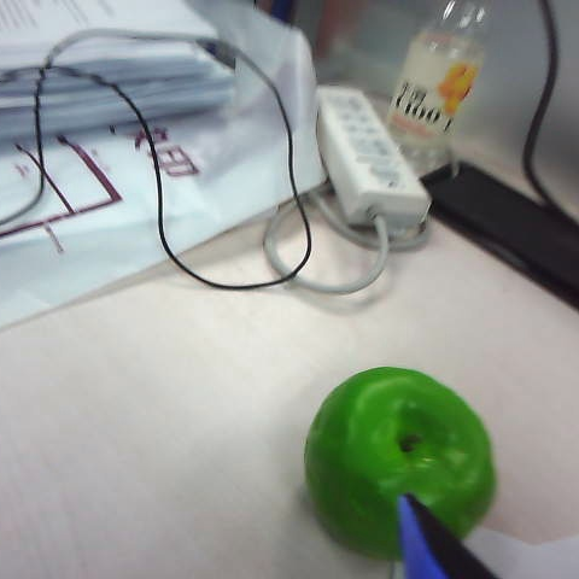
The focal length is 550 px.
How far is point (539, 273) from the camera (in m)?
0.43
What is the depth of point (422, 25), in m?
0.47
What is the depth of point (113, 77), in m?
0.41
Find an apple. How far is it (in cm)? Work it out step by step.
Location: (391, 466)
Edges: (309, 490), (485, 428)
Size in pixels = sqrt((485 - 309)**2 + (490 - 428)**2) = 187 px
Physical size ~ 7.9 cm
Distance = focal length * physical size / size in pixels = 550 * 7.9 / 187 = 23.2 cm
